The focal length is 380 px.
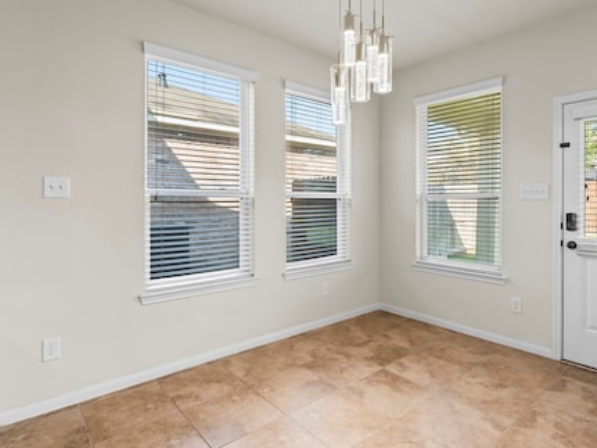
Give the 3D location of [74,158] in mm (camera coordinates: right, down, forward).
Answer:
(-1373, -408, 2403)

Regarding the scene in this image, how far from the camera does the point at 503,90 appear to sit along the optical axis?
3.10 m

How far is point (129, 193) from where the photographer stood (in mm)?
2623

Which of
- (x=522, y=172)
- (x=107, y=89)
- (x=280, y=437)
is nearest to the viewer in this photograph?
(x=280, y=437)

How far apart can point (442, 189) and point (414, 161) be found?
0.41 metres

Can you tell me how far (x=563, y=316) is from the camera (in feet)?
9.43

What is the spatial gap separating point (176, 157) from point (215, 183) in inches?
13.9

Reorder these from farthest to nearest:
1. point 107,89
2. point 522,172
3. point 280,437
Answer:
1. point 522,172
2. point 107,89
3. point 280,437

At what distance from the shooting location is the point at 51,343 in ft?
7.88

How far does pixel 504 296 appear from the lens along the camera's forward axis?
322 centimetres

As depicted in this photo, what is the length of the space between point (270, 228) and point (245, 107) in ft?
3.42

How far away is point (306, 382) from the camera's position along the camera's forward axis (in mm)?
2677

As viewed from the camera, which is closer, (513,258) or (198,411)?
(198,411)

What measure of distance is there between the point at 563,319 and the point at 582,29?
2.19 meters

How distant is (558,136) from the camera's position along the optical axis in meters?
2.78

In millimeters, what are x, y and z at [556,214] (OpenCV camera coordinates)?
(2010, -80, 2853)

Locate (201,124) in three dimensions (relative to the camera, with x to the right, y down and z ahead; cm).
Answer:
(-74, -78, 294)

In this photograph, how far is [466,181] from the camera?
3488mm

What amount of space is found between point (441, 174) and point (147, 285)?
9.17 feet

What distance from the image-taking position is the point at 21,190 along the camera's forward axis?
2264 millimetres

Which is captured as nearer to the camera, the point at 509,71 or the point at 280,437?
the point at 280,437

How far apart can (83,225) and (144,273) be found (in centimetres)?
51

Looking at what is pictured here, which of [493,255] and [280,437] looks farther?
[493,255]
